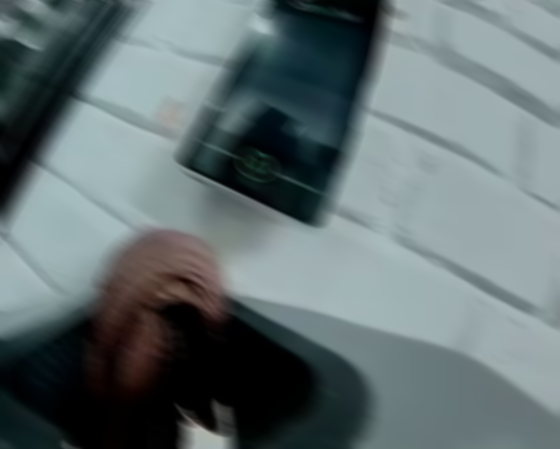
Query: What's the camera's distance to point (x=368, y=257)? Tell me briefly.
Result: About 15.5 centimetres from the camera.
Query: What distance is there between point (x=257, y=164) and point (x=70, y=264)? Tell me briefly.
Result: Around 13.2 centimetres.
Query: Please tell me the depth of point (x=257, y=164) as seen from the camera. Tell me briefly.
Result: Maybe 12.8 centimetres.
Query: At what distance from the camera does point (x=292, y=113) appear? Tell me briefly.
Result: Around 13.2 centimetres.
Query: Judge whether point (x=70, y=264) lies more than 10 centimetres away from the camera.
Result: yes
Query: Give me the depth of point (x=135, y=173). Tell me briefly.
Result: Depth: 15.1 centimetres.
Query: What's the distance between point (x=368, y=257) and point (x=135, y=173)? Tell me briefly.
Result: approx 14.0 centimetres
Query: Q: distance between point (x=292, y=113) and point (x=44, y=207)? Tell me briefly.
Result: approx 17.3 centimetres
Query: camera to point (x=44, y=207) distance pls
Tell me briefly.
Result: 14.3 centimetres.
